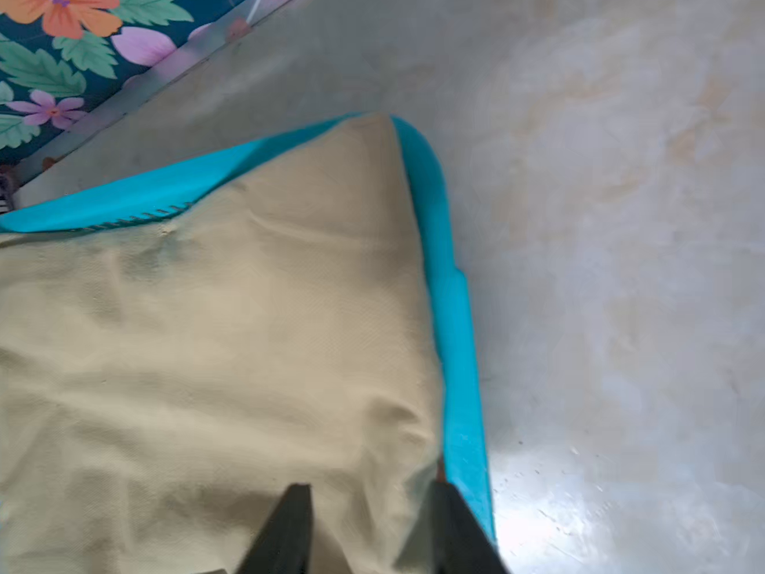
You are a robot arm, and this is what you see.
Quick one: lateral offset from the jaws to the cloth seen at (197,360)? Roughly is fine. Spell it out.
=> left eight centimetres
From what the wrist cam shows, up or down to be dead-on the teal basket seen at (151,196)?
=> up
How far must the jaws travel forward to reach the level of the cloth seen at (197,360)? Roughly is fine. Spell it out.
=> ten centimetres
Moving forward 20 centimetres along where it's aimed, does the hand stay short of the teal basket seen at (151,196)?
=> no
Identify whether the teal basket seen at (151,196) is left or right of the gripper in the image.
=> left
